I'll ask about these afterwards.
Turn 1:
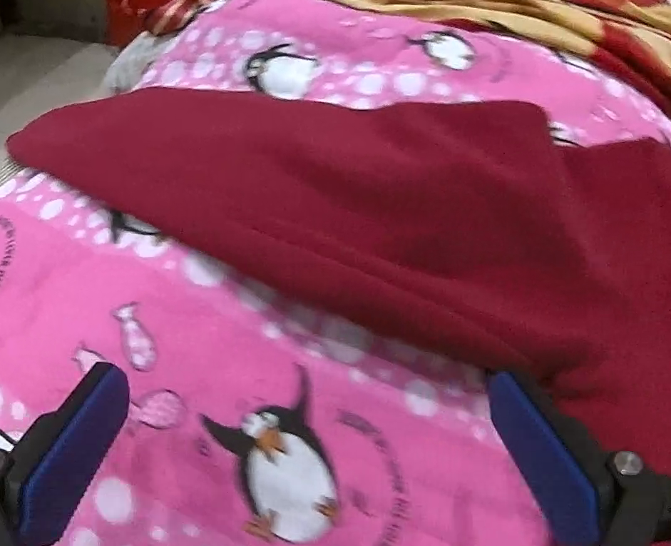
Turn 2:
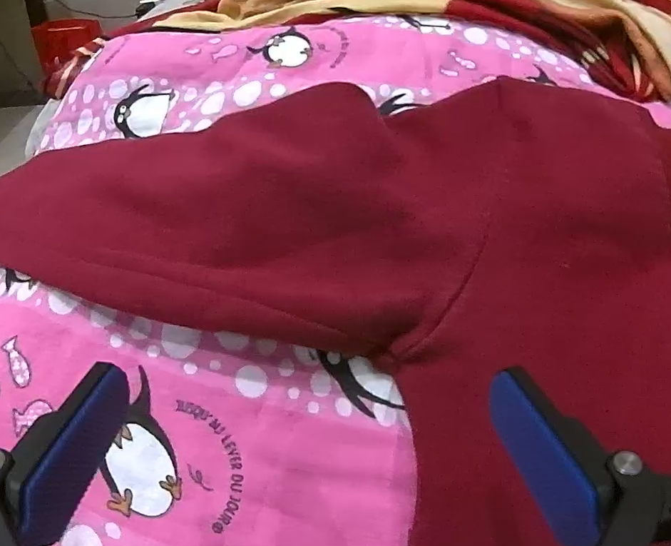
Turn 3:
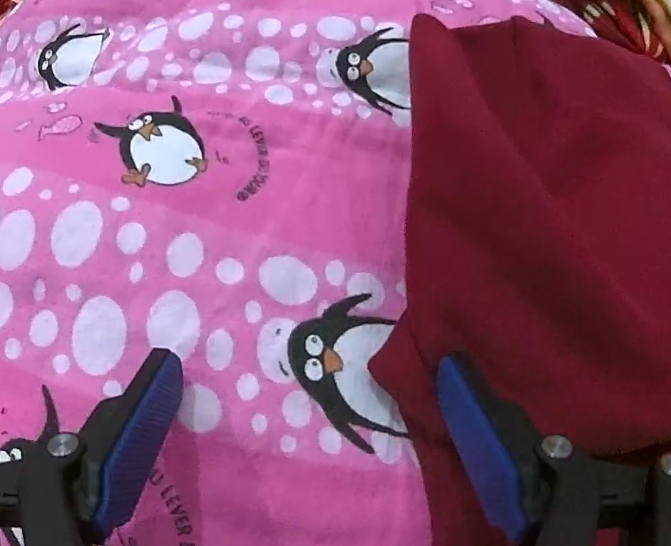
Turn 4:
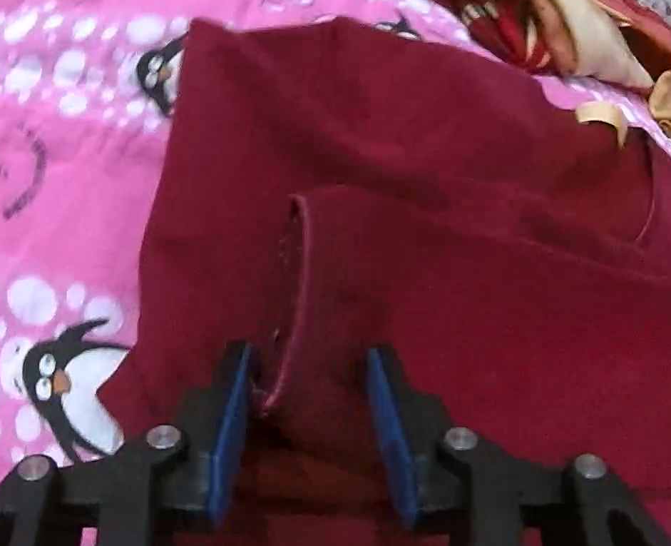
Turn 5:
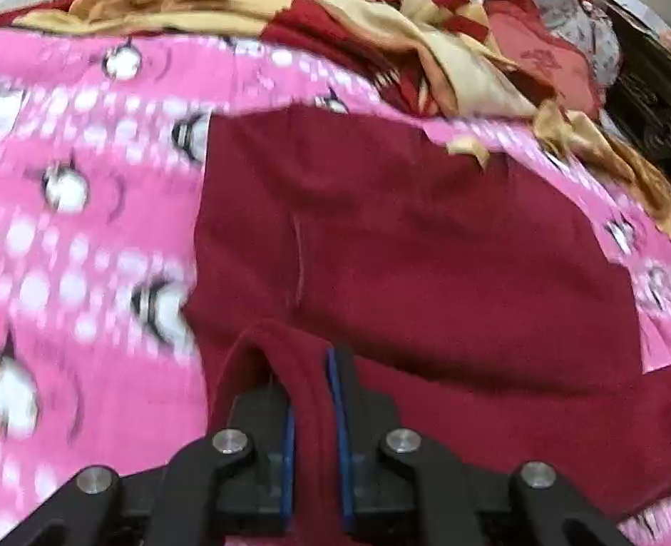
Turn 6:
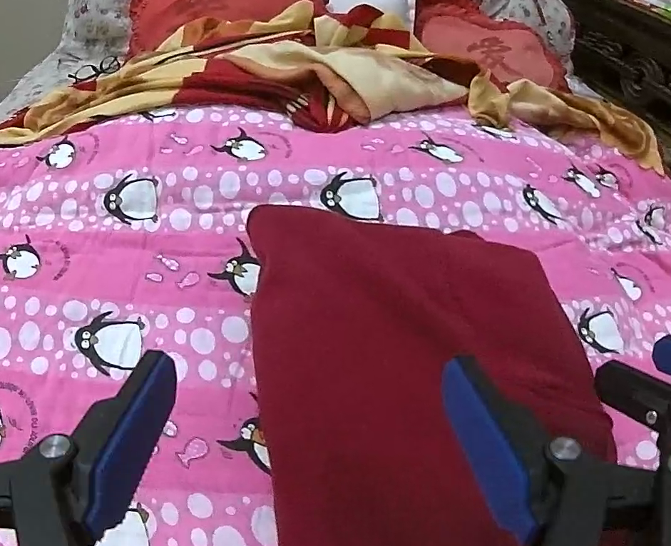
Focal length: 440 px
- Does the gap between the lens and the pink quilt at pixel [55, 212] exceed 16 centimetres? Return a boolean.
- true
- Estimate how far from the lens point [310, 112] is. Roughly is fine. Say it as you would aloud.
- forty-four centimetres
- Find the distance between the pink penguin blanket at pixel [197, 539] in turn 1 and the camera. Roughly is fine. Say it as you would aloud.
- twelve centimetres
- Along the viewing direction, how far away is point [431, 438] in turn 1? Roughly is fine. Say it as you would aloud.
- sixteen centimetres
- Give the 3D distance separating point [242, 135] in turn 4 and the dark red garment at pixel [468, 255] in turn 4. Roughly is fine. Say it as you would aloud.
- nine centimetres
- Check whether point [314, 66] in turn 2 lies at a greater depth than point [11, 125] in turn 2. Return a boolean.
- false
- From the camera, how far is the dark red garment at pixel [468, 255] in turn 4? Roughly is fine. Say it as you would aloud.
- fourteen centimetres
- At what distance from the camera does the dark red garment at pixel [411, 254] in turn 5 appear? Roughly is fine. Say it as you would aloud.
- thirty-one centimetres
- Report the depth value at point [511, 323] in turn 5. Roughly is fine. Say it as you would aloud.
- thirty-two centimetres
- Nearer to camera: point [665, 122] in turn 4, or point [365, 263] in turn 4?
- point [365, 263] in turn 4
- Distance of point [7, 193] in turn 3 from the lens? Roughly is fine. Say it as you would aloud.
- thirteen centimetres
